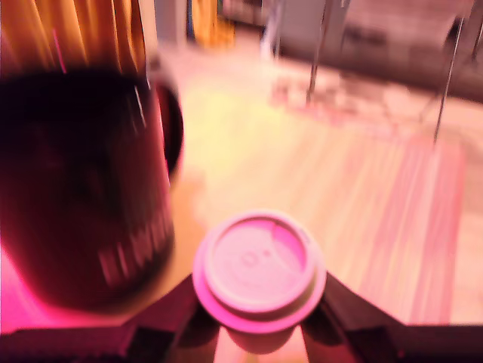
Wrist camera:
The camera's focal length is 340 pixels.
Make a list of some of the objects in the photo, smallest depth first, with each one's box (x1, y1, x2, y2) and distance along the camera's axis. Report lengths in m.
black mug: [0, 69, 183, 308], 0.117 m
orange curtain: [192, 0, 235, 48], 2.505 m

